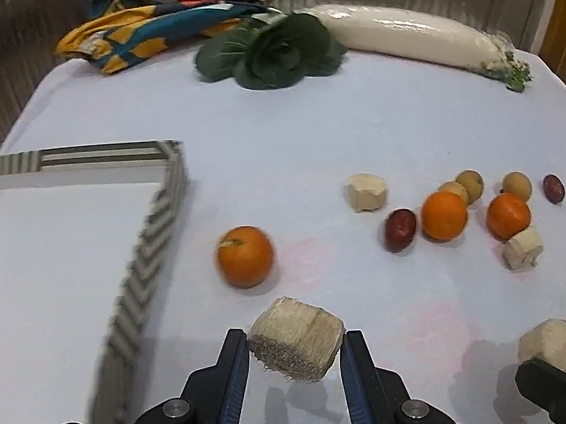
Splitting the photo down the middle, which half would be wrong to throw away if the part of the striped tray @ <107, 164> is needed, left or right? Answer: Left
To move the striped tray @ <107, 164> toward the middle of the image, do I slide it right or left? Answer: Right
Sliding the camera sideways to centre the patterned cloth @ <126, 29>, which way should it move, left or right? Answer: Left
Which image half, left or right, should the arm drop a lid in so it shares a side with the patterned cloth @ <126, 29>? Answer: Left
